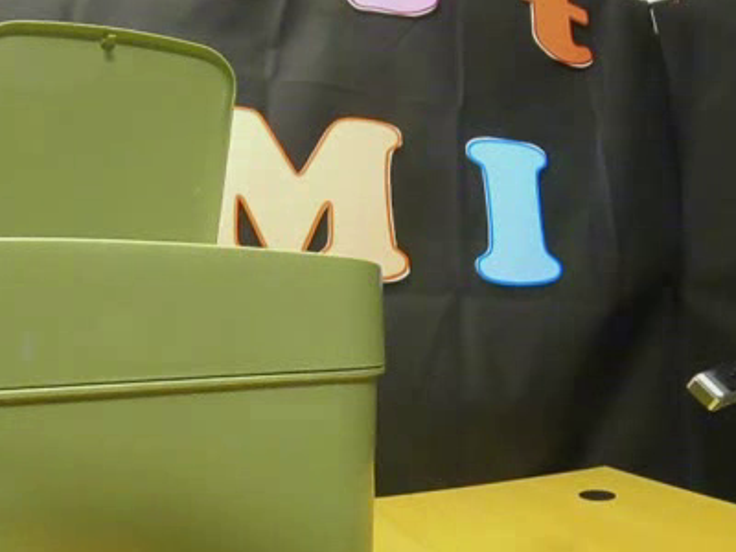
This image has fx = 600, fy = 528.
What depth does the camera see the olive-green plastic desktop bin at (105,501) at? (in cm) Depth: 13.6 cm.
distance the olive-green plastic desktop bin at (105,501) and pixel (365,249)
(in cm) Just about 69.6 cm.
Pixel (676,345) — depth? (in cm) I'd estimate 98.5 cm.
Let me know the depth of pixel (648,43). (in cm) About 113.0 cm from the camera.
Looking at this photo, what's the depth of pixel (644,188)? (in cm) It's about 101.2 cm away.
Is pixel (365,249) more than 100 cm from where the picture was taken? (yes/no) No.
